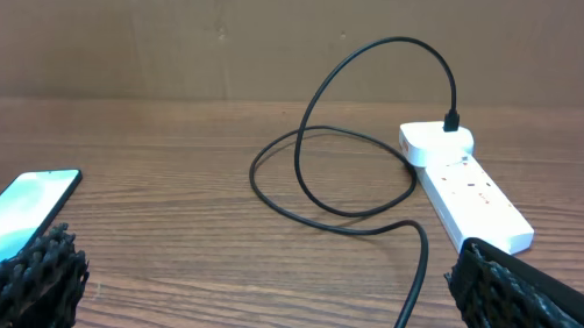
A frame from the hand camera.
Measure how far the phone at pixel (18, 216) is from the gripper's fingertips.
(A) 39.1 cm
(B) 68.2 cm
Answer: A
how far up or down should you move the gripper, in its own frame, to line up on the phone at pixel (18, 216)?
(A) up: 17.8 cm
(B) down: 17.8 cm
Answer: B
